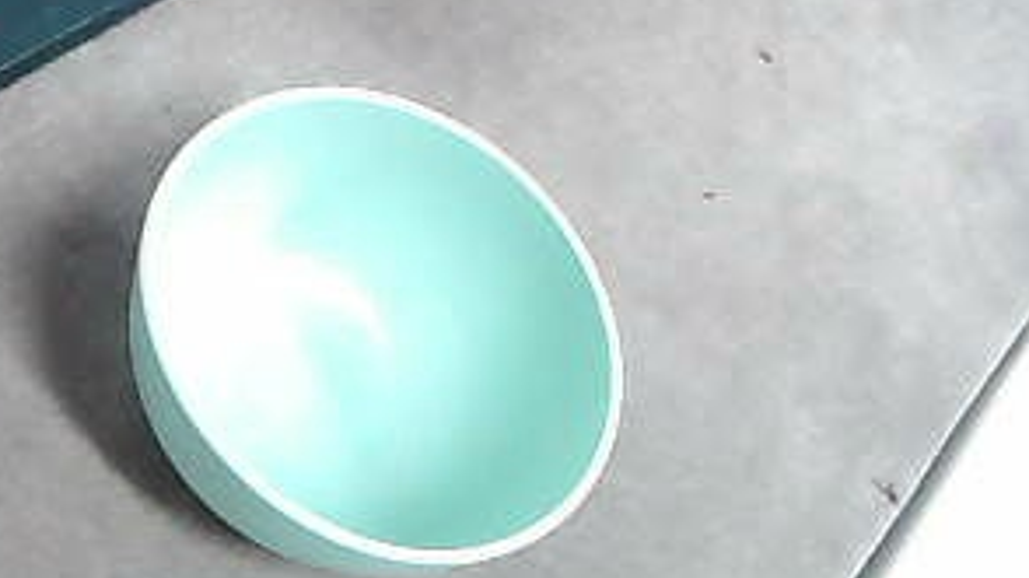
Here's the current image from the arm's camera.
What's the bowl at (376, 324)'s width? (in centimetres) ~12.1 centimeters
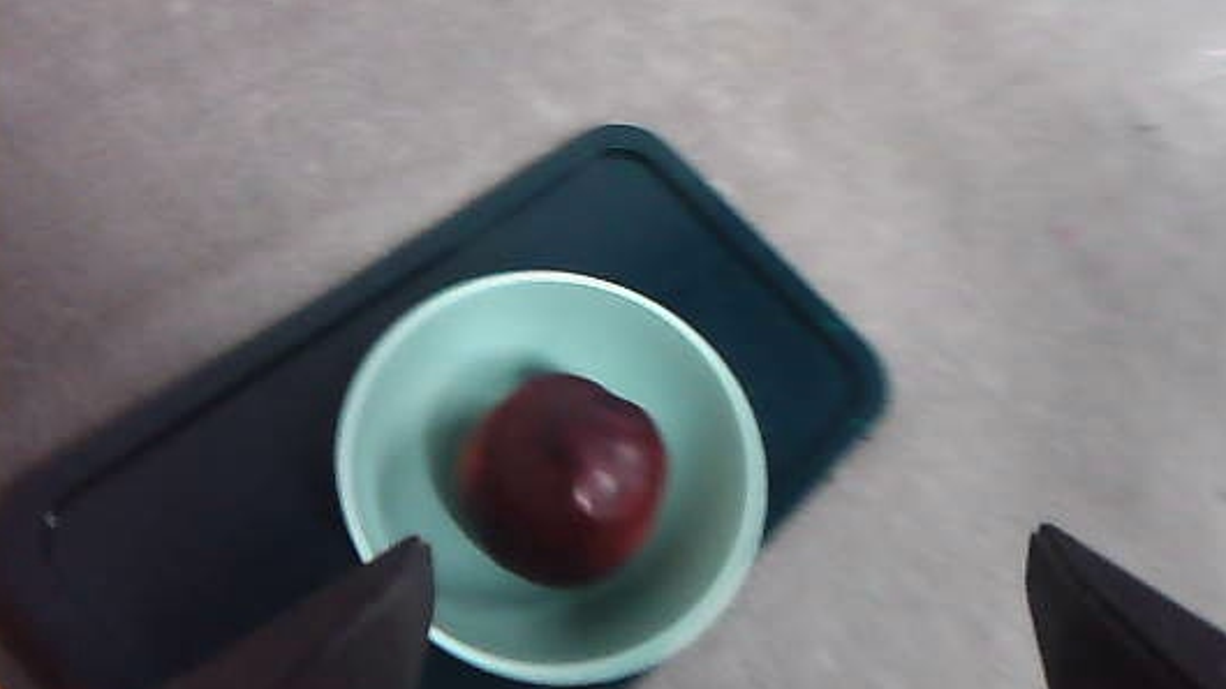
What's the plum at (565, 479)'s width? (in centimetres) ~6.2 centimeters
